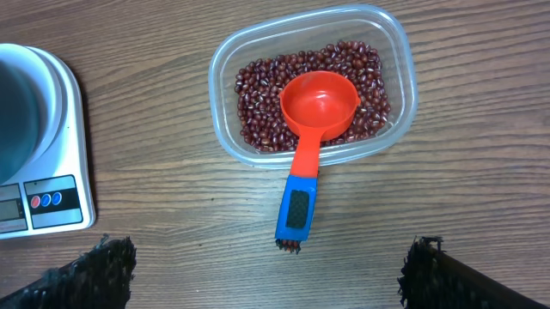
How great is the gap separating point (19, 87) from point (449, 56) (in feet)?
1.361

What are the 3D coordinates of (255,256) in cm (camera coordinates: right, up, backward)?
(-1.8, -10.7, -28.9)

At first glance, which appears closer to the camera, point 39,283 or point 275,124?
point 39,283

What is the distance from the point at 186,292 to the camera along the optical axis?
299 mm

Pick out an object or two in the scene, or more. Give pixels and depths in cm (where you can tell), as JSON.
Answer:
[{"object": "orange scoop", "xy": [320, 102], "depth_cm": 25.8}, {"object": "clear tub", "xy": [397, 59]}]

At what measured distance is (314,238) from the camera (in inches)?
11.03

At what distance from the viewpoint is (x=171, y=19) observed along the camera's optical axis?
322mm

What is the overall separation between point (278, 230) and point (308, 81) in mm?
137

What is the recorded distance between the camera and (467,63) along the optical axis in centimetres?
26.5

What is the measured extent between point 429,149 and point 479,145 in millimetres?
44

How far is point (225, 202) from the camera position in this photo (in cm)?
29.8

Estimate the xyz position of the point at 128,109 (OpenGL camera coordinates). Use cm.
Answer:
(-16.9, 5.1, -32.5)

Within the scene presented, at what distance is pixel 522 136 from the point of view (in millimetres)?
254

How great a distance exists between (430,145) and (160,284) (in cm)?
31.7

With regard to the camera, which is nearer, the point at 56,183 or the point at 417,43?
the point at 417,43

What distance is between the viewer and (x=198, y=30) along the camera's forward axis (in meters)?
0.316

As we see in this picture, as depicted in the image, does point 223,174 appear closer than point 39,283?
No

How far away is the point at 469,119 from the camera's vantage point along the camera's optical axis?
0.860 feet
